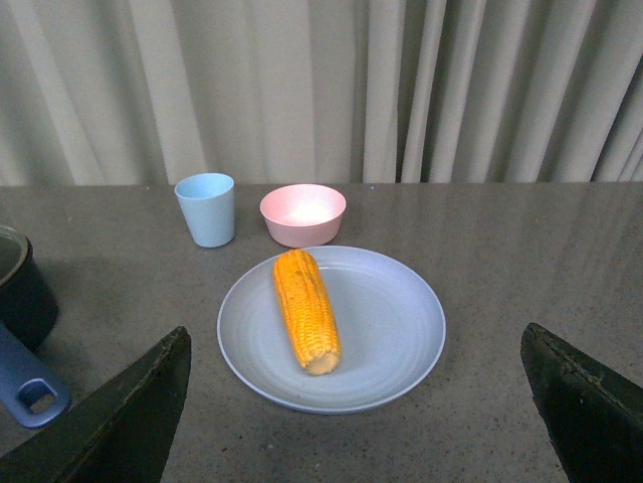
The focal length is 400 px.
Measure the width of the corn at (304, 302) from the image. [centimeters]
approx. 4.5 cm
